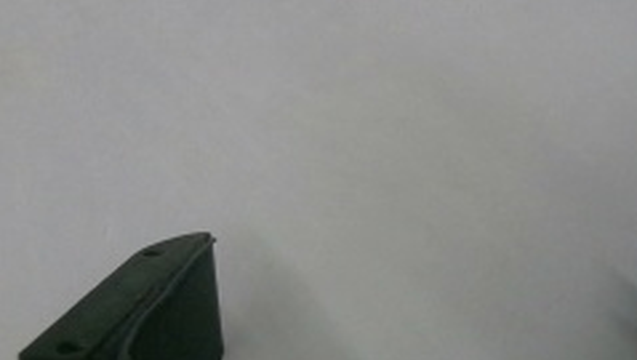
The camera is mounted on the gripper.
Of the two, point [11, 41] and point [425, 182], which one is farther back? Point [11, 41].
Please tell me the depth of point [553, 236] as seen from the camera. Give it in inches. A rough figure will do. Approx. 4 inches.
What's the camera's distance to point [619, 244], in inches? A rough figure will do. Approx. 4 inches.
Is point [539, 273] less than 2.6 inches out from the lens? No.
